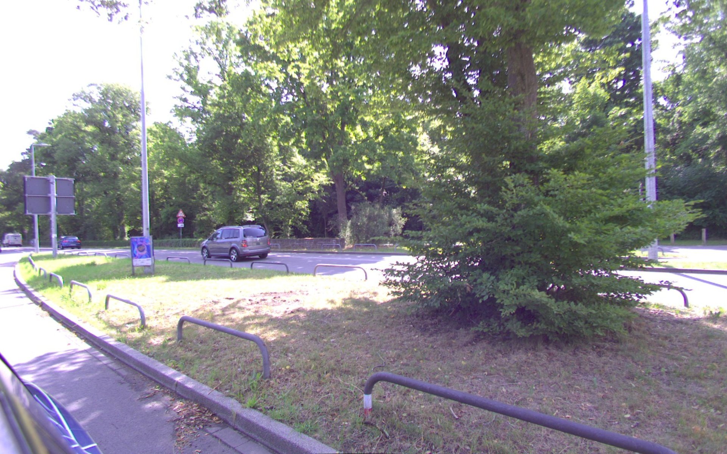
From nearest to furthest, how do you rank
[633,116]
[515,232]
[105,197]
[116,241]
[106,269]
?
[515,232]
[633,116]
[106,269]
[105,197]
[116,241]

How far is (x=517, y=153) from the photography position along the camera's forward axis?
466 centimetres

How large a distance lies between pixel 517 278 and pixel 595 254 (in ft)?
3.43

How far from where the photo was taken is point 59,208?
2319 cm

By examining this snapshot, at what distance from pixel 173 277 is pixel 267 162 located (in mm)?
19334

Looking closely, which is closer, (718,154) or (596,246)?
(596,246)

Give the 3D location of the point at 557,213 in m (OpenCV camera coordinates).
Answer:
(1.86, -0.11, 3.52)

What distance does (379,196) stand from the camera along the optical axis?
4264 cm

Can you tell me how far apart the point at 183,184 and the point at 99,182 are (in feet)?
79.3

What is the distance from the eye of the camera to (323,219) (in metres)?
45.7

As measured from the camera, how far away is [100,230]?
5761 cm

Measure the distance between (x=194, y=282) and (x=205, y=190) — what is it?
117 ft

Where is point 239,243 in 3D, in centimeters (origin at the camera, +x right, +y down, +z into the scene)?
(-547, 79, 1739)

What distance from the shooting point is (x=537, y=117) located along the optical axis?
3.90 m

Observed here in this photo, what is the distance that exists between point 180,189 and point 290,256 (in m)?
24.4

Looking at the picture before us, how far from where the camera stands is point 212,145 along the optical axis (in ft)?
96.2

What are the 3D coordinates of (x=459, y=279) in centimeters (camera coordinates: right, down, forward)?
(127, 66, 475)

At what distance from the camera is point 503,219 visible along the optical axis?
4723 mm

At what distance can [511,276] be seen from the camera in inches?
151

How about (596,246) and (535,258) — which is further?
(535,258)

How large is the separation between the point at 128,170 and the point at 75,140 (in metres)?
11.5

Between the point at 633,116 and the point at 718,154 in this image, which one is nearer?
the point at 633,116

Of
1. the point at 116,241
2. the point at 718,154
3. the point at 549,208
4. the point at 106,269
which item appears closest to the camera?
the point at 549,208
